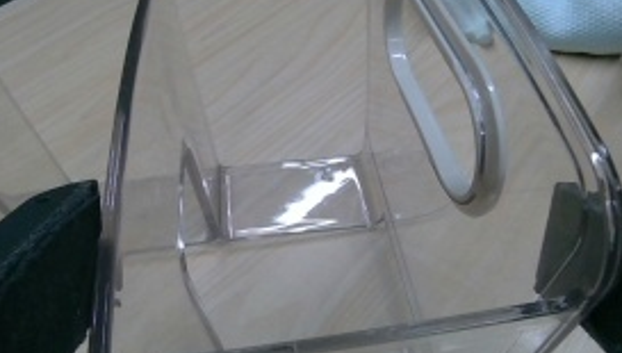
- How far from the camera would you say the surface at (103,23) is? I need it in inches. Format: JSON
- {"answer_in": 14.6}
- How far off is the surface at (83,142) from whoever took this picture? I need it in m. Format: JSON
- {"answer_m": 0.289}
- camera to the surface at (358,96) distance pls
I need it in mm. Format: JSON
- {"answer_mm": 302}
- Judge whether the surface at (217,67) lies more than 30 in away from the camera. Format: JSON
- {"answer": false}
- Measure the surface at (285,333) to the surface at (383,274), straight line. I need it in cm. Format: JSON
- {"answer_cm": 5.1}
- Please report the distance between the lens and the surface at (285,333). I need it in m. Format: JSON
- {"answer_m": 0.210}
